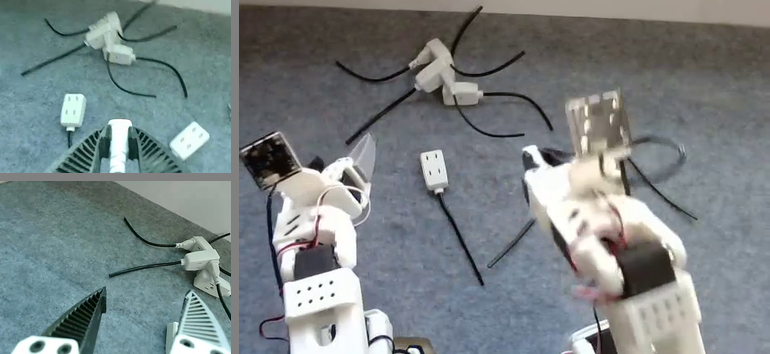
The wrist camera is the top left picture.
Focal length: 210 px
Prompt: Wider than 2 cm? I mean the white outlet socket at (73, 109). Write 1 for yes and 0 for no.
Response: 1

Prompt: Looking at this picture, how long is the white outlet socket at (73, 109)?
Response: About 5.6 cm, I think.

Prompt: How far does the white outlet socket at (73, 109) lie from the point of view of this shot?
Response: Around 31.0 cm.

